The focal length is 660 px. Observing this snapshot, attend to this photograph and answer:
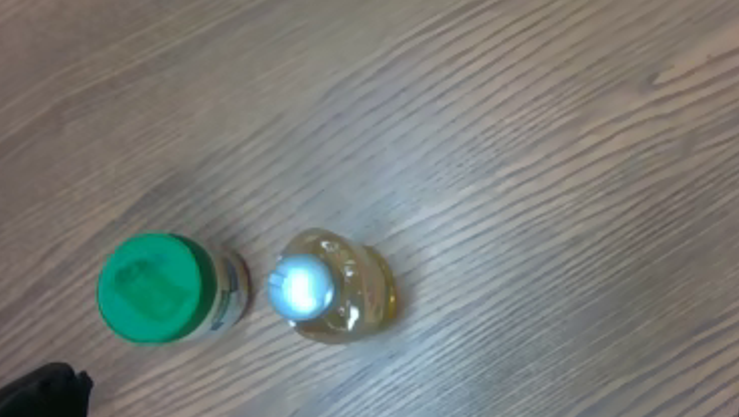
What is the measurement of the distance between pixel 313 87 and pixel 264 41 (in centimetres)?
5.5

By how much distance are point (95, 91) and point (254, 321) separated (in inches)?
8.71

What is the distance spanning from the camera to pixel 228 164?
1.630 ft

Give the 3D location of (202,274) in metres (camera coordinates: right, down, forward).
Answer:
(-0.097, 0.038, 0.401)

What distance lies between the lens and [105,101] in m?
0.522

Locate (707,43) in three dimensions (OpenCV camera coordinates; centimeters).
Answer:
(24.6, -12.0, 44.6)

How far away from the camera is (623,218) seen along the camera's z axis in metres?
0.440

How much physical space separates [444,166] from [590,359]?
0.166 m

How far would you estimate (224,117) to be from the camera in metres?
0.503

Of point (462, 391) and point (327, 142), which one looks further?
point (327, 142)

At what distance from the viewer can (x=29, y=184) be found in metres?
0.523

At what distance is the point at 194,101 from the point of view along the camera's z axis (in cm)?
50.9

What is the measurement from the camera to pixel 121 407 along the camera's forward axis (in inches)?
19.12

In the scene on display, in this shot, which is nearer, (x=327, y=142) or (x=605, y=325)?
(x=605, y=325)

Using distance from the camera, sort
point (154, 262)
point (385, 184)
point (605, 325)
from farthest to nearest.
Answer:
point (385, 184), point (605, 325), point (154, 262)

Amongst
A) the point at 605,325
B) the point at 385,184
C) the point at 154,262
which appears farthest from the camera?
the point at 385,184

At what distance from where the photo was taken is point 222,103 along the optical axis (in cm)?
50.4

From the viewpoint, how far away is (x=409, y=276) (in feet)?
1.514

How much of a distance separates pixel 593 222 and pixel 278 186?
0.226 metres

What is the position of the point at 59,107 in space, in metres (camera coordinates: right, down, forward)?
(-0.240, -0.080, 0.528)

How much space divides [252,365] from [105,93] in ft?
0.785

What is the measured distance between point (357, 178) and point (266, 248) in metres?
0.082

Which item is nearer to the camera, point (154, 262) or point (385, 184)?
point (154, 262)
